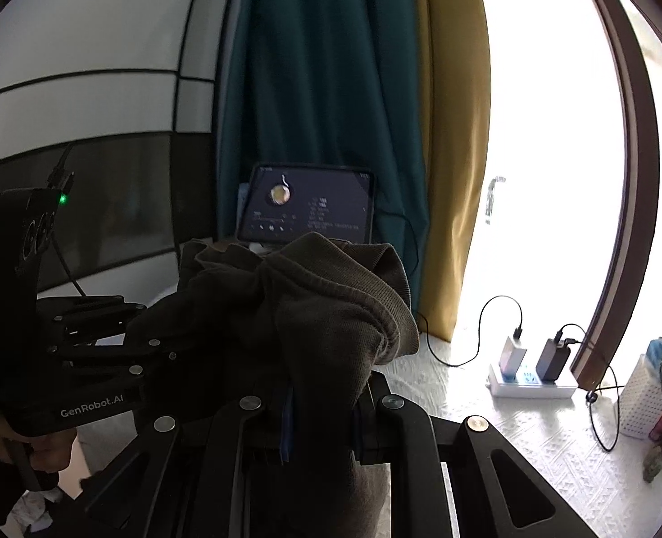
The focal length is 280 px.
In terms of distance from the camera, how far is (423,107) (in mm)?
347

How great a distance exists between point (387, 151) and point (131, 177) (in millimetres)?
435

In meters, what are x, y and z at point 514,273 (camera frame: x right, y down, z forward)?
(0.355, 0.006, 0.451)

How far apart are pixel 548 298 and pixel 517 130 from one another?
0.322 m

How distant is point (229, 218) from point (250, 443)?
0.518 metres

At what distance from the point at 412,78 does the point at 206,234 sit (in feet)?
1.586

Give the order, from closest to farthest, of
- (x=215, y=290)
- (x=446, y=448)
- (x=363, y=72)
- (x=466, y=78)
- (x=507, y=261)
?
(x=446, y=448) → (x=215, y=290) → (x=466, y=78) → (x=363, y=72) → (x=507, y=261)

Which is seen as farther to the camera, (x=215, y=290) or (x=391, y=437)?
(x=215, y=290)

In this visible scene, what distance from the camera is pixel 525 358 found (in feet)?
1.307

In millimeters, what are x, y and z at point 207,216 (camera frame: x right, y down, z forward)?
(-255, -111, 528)

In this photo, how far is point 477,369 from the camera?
405 millimetres

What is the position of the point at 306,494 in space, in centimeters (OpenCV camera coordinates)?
(-0.8, 7.8, 7.2)

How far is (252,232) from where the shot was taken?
1.550 feet

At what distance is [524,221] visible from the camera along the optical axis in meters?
0.418

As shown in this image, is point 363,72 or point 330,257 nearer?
point 330,257

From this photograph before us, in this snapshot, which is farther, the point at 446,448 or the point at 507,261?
the point at 507,261

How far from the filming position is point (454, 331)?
0.486 m

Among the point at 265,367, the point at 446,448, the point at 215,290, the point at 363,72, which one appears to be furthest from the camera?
the point at 363,72

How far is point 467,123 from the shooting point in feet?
1.053

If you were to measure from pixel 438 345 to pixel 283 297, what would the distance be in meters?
0.443

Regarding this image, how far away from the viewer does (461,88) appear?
11.90 inches

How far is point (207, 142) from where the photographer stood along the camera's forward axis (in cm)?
48.4

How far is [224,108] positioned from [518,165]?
1.854ft
